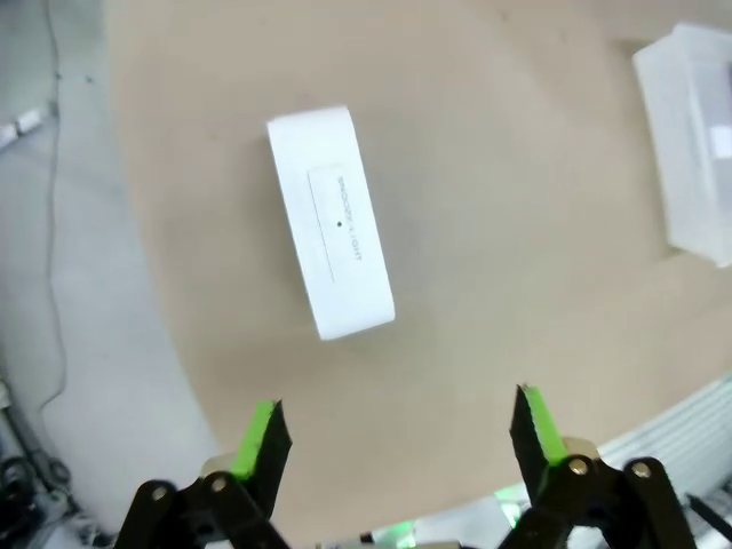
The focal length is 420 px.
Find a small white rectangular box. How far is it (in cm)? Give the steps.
Location: (332, 235)
Edges: (306, 112), (357, 332)
Apparent size = sqrt((357 - 306)**2 + (332 - 112)**2) = 226 px
Real size ~ 13.2 cm
Depth = focal length * real size / apparent size = 420 * 13.2 / 226 = 24.5 cm
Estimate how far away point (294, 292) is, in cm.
30.8
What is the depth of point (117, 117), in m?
0.267
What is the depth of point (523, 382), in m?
0.344
